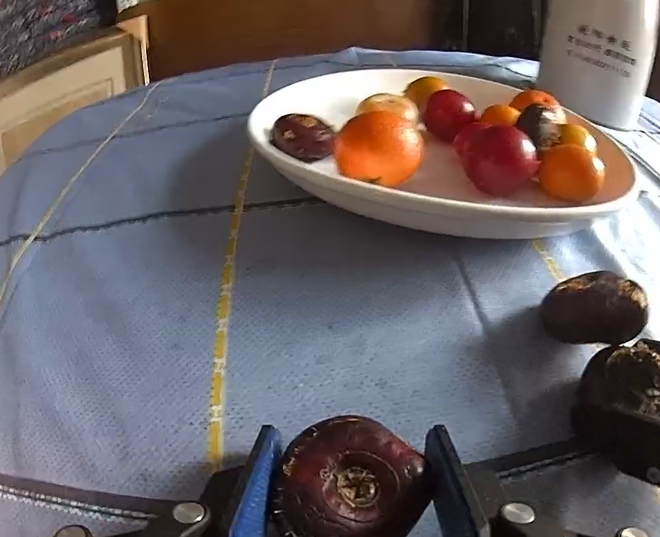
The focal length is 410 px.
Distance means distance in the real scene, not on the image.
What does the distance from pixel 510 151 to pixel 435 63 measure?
0.38 m

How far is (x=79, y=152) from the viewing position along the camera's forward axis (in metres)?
0.34

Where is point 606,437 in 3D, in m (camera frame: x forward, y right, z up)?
(0.099, 0.089, -0.051)

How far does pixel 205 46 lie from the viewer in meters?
0.96

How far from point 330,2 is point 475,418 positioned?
113.4 cm

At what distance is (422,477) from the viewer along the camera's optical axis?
94mm

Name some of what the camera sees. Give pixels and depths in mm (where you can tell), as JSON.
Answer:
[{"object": "reddish-brown water chestnut", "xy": [352, 490]}, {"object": "blue checked tablecloth", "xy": [95, 312], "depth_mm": 173}]

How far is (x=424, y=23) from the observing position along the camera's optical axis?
0.99 metres

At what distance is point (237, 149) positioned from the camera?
292 mm

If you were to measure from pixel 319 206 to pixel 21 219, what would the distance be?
0.24 m

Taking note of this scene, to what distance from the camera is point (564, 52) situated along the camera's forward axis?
358mm

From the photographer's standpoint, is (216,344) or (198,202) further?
(198,202)

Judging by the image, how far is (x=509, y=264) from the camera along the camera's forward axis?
184mm

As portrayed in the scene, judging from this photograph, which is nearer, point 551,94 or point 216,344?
point 216,344

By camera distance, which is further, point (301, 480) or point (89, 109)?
point (89, 109)

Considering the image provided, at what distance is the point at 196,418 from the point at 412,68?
1.608ft

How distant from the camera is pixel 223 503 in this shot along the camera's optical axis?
3.01 inches

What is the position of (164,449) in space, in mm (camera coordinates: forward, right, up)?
(121, -58, -60)
